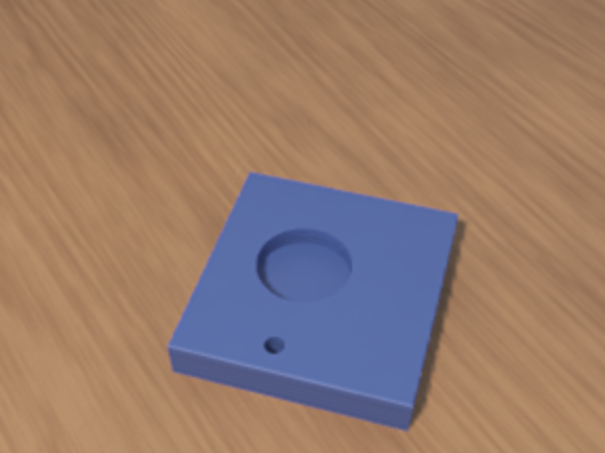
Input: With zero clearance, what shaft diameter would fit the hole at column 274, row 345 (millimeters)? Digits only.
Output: 6
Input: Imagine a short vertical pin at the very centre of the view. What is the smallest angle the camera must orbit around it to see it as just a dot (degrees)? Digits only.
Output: 43
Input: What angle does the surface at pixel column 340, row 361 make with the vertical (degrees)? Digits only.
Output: 90
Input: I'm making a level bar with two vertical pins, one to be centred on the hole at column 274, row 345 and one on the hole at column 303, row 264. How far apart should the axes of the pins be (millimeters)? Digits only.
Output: 32
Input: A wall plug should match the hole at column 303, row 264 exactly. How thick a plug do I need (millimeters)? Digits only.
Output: 30
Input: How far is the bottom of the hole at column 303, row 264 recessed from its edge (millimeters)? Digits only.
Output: 7
